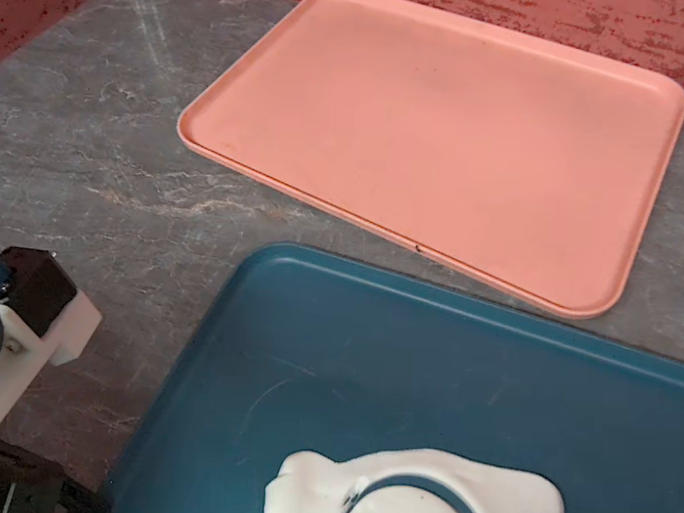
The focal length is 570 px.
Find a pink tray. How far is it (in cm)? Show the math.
Position in the image: (486, 142)
Endpoints: (236, 62), (650, 208)
Span in the image = √((650 − 236)² + (208 − 62)²) = 439 px
Real span ≈ 38.4 cm
Depth = focal length × real span ÷ span in the image = 570 × 38.4 ÷ 439 = 49.9 cm
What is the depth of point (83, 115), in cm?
52.4
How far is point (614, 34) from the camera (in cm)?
49.8
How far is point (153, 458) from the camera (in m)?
0.33
